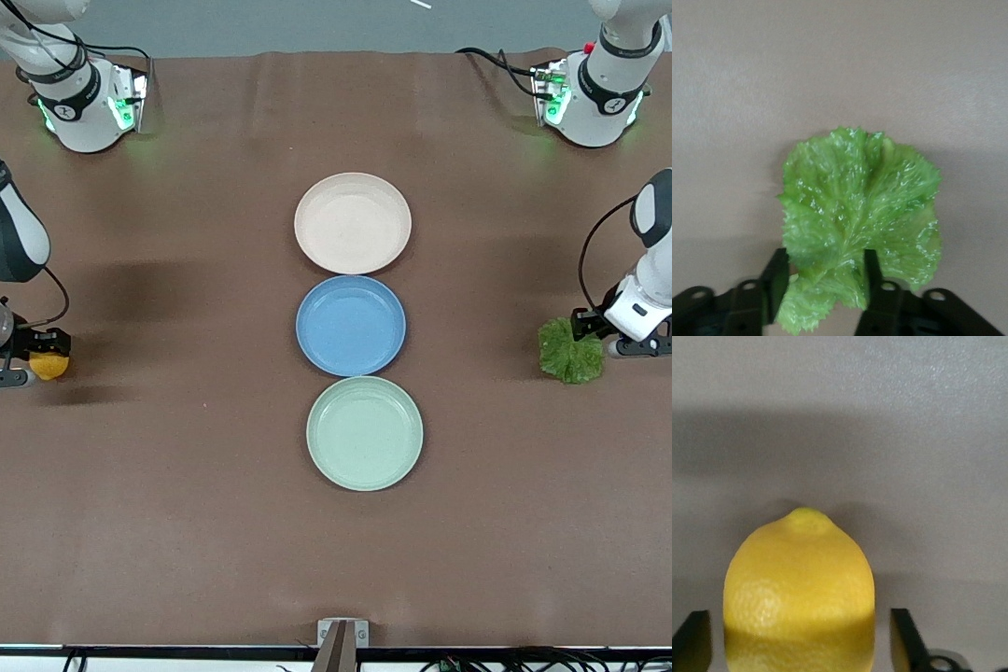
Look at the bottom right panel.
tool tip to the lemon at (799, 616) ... 41 millimetres
